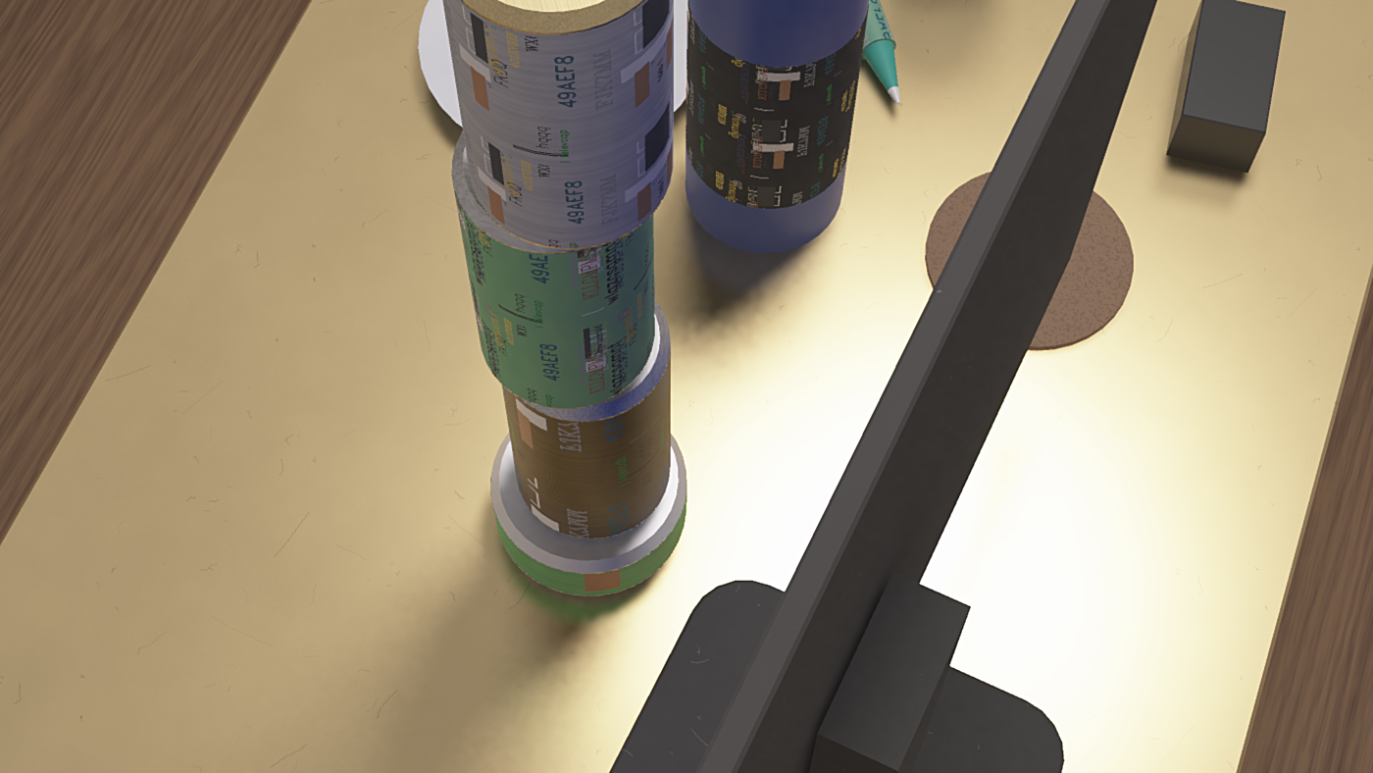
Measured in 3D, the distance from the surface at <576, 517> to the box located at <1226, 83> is thirty-eight centimetres.
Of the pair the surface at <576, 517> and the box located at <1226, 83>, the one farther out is the box located at <1226, 83>.
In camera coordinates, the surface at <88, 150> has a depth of one hundred eighty-eight centimetres.
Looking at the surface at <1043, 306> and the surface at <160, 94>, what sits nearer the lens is the surface at <1043, 306>.
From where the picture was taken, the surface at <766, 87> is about eighty-seven centimetres away.
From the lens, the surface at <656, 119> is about sixty-three centimetres away.
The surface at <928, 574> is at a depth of ninety-two centimetres.
